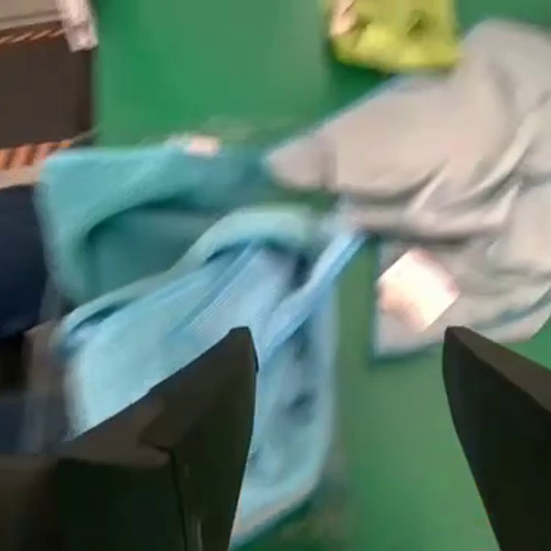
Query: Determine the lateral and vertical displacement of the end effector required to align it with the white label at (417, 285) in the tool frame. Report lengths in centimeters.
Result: 7.4 cm right and 7.9 cm down
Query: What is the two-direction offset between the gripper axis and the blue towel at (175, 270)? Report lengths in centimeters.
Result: 8.6 cm left and 4.5 cm down
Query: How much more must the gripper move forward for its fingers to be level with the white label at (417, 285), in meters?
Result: roughly 0.245 m
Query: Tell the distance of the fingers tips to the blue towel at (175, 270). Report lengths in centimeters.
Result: roughly 20.8 cm
